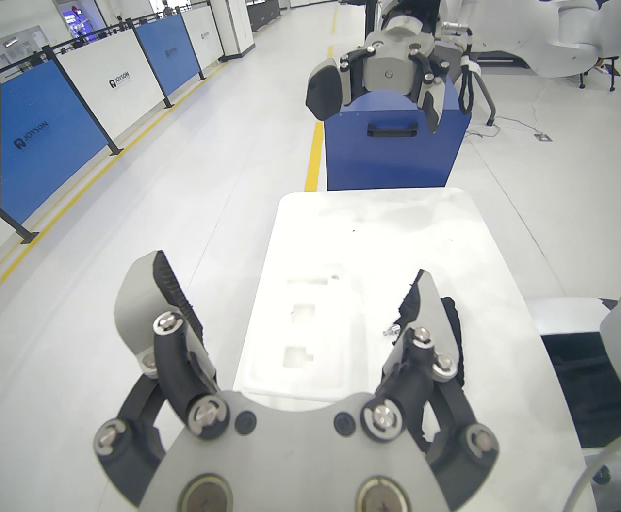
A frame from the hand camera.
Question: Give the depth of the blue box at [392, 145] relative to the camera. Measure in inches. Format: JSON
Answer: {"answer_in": 27.6}

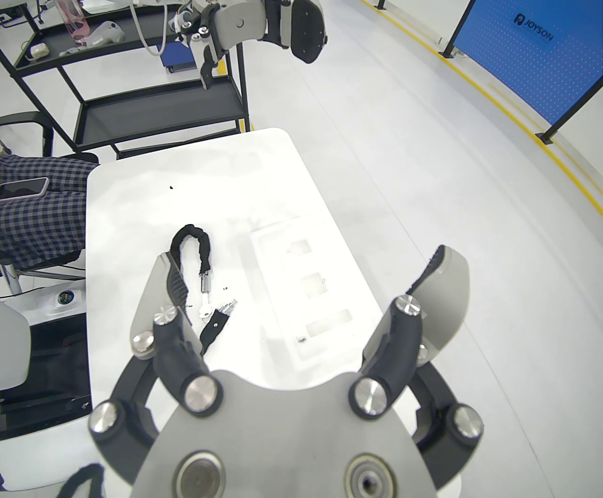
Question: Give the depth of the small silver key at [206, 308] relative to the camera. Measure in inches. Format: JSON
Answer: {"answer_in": 18.7}

